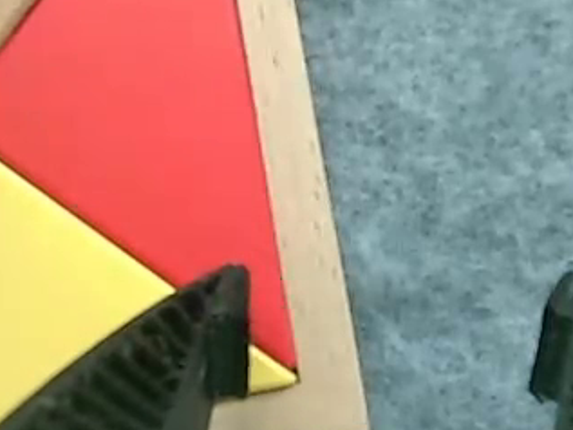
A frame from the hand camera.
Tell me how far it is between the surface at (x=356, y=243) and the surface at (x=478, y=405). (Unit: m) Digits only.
0.033
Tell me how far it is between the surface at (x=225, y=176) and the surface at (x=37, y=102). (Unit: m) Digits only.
0.033
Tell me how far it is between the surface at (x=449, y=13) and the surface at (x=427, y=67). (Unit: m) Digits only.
0.011
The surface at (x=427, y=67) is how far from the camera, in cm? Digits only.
14.3
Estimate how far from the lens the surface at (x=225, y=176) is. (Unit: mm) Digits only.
133
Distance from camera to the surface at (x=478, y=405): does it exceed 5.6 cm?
yes
